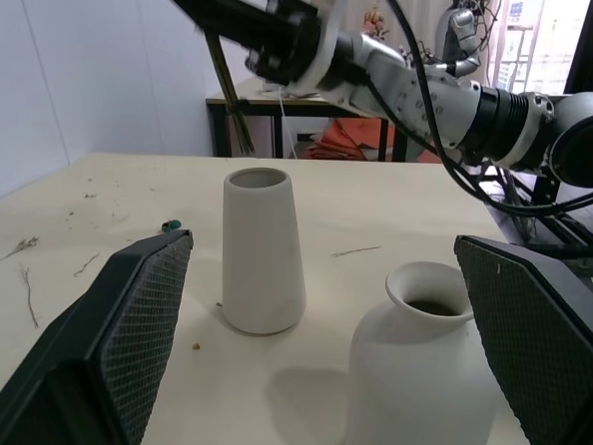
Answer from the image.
- how far away is the vases at [263, 249] from the camera in this shot
- Roughly 316 mm.
- How far do you reckon the vases at [263, 249] is from the point at [481, 272]?
- Around 236 mm.
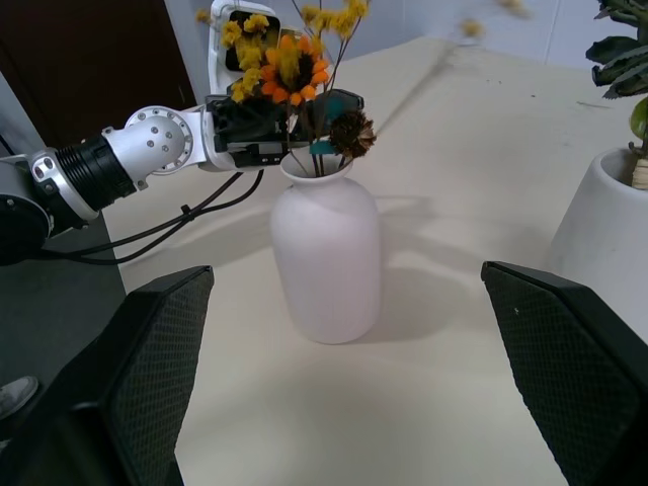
- how far away is the short vase at [326, 263] from the camera in this shot
- Roughly 266 mm.
- How far do you reckon the point at [386, 109] is from the short vase at [326, 263]?
- Around 457 mm.
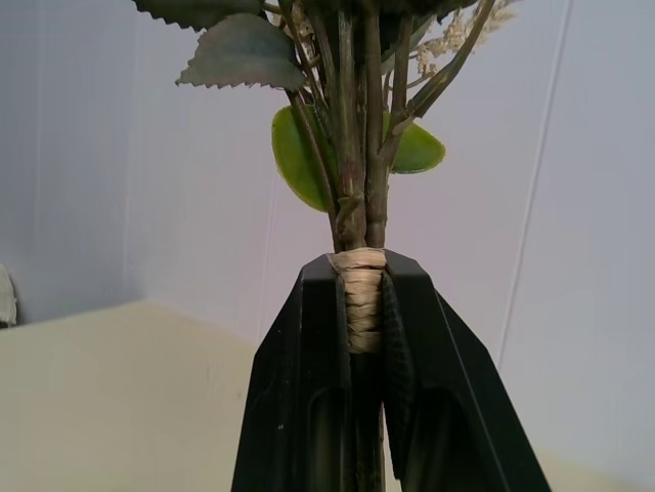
- how far away is the point at [272, 355] from the camera in this shot
- Roughly 66 mm.
- How far do you reckon the point at [404, 448] is from the point at [462, 361]?
- Around 17 mm.
